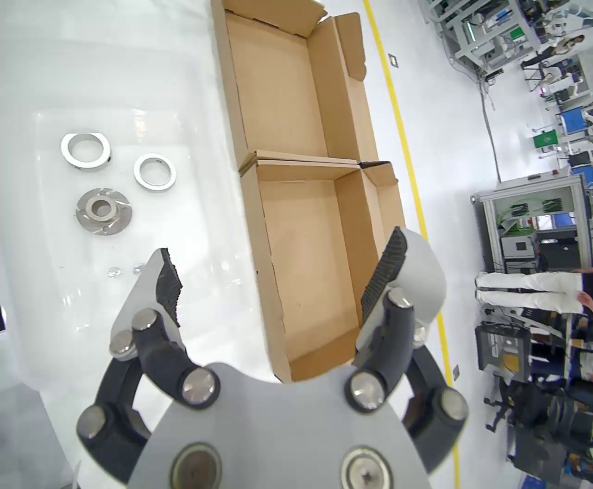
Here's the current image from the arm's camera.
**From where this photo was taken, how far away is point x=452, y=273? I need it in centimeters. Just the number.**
209.3

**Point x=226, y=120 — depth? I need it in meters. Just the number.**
0.353

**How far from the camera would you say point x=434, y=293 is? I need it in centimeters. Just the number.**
8.2

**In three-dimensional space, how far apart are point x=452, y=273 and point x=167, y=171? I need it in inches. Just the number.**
101.7

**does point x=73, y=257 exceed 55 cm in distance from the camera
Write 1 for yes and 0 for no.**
0

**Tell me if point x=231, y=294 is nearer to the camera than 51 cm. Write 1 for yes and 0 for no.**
1

